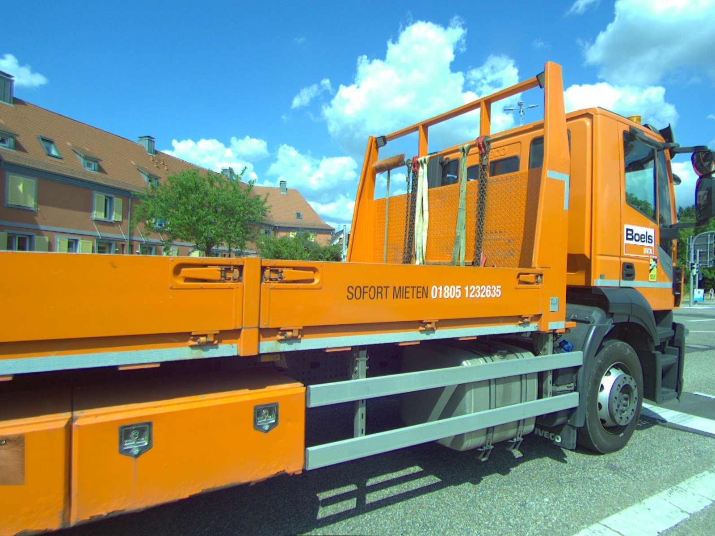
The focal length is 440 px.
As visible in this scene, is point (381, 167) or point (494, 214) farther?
point (381, 167)

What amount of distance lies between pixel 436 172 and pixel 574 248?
2214mm

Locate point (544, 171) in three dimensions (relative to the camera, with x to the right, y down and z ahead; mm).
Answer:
(1337, -662, 3230)

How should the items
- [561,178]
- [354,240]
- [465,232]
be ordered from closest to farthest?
[561,178] → [465,232] → [354,240]

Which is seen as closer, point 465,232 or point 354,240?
point 465,232

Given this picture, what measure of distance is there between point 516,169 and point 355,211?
1.81 m

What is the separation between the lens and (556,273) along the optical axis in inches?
157

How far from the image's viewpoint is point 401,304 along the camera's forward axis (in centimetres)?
241

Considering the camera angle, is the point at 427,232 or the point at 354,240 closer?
the point at 427,232

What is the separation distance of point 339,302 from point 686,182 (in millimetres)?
4086

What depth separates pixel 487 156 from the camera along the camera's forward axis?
4.07m

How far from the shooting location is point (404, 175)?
15.4ft

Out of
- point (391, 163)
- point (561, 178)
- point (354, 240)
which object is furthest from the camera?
point (354, 240)

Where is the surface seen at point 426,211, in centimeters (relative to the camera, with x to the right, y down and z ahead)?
(69, -54, 448)

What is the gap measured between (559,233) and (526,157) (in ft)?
2.38

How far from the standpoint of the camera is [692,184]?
4278mm

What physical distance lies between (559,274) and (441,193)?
1.27 meters

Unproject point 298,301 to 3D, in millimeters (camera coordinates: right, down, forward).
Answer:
(-274, 150, 2020)

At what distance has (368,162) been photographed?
5120mm

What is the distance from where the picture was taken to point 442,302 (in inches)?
102

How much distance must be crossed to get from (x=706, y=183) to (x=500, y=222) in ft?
6.78

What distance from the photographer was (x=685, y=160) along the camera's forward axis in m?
4.35

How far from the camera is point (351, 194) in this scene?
199 inches
